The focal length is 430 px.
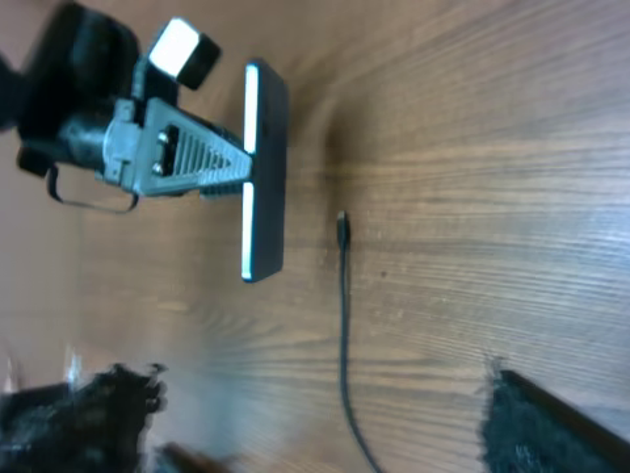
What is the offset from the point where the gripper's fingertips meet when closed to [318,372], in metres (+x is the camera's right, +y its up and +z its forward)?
(0.002, -0.098, 0.321)

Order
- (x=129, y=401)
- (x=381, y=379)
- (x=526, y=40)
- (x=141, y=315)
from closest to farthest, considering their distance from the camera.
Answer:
(x=129, y=401), (x=526, y=40), (x=381, y=379), (x=141, y=315)

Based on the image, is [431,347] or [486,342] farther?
[431,347]

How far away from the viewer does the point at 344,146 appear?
403mm

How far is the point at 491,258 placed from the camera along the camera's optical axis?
0.30 meters

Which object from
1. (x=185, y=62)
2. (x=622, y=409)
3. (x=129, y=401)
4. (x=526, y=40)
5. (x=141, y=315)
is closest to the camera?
(x=129, y=401)

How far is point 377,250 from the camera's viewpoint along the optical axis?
1.219 feet

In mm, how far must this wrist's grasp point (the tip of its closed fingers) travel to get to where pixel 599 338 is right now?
235

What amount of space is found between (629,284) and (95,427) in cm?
28.1

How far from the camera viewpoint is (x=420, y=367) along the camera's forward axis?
0.34m

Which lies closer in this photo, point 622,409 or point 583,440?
point 583,440

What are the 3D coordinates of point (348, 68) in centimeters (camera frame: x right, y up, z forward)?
(3.2, 15.9, 40.3)

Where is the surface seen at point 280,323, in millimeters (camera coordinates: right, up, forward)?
(-37, -93, 458)

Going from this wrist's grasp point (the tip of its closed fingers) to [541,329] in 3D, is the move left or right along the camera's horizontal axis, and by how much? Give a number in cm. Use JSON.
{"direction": "right", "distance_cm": 14.8}

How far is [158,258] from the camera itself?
0.66 meters

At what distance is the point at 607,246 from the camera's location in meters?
0.25

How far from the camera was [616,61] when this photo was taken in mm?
252

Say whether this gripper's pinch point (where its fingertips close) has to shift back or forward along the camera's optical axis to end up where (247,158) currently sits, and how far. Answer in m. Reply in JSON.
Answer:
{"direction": "forward", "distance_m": 0.196}

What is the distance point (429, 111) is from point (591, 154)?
0.404 ft

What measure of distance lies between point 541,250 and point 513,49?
0.14m

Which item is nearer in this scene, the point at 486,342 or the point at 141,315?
the point at 486,342

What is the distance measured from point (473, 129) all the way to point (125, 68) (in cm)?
28.6

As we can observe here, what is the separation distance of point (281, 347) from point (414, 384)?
0.16 m

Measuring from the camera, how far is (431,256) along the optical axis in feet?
1.10

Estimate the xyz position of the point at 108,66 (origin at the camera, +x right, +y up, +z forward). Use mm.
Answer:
(-169, 139, 348)

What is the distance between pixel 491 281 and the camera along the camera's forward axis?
0.30 metres

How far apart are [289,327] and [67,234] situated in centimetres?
73.5
